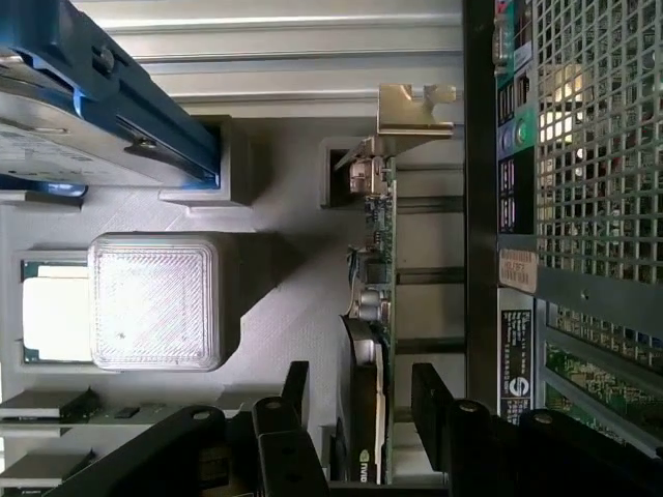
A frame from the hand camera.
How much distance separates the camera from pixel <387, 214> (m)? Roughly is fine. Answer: approx. 0.14 m
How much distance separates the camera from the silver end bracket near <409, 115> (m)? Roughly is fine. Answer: approx. 0.10 m
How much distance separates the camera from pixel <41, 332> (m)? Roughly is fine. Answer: approx. 0.21 m
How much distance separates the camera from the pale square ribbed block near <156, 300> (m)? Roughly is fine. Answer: approx. 0.08 m
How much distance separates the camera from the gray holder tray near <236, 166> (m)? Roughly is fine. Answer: approx. 0.19 m
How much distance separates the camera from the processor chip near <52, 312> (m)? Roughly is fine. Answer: approx. 0.21 m
